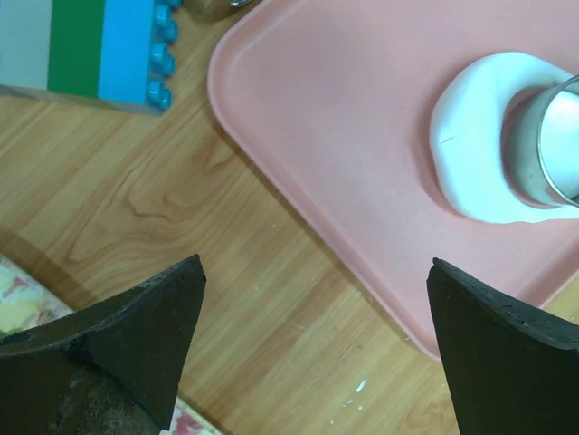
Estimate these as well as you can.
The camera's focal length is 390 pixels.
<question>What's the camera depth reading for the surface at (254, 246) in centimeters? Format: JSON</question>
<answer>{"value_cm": 21.0}</answer>
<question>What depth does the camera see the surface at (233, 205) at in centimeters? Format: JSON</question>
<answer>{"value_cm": 20.7}</answer>
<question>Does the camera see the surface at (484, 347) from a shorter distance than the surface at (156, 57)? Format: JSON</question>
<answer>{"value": true}</answer>
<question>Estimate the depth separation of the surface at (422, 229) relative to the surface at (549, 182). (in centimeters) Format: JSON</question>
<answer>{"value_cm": 3.6}</answer>
